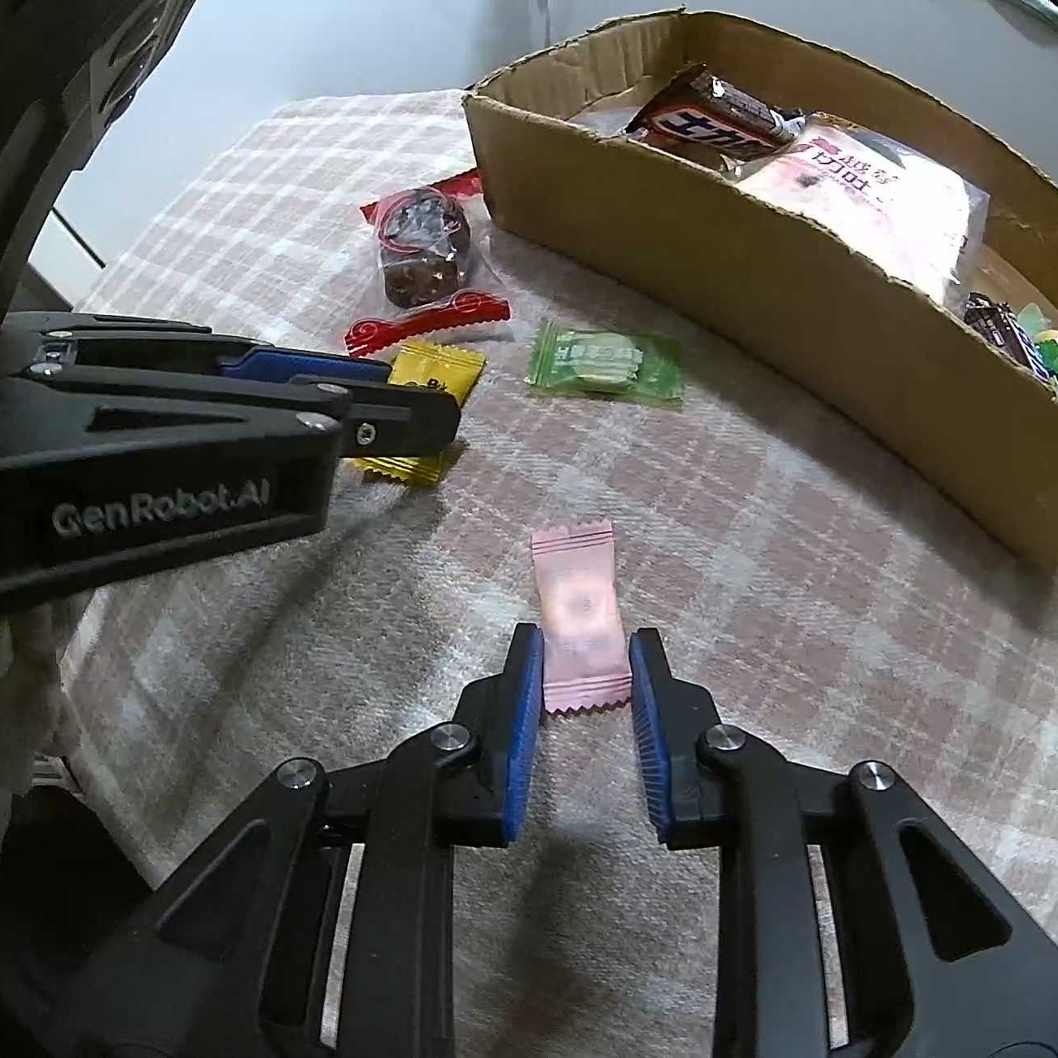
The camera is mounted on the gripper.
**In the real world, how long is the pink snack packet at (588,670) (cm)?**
4.8 centimeters.

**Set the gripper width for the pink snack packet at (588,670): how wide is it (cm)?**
2.0 centimeters.

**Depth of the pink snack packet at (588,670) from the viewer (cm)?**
12.3 centimeters.

